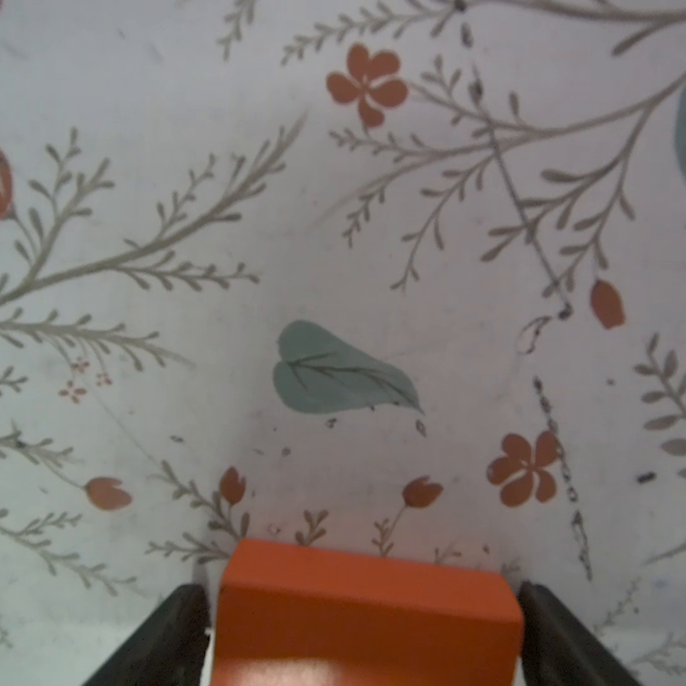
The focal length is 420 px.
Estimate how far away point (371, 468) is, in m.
0.093
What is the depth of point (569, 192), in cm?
8.6
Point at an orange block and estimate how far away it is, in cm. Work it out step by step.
Pixel: (361, 645)
Edges: (216, 625), (515, 667)
Apparent span = √((515 - 216)² + (667 - 625)²) = 302 px
True span ≈ 5.9 cm
Distance = focal length · true span / apparent span = 420 · 5.9 / 302 = 8.2 cm
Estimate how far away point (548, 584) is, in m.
0.097
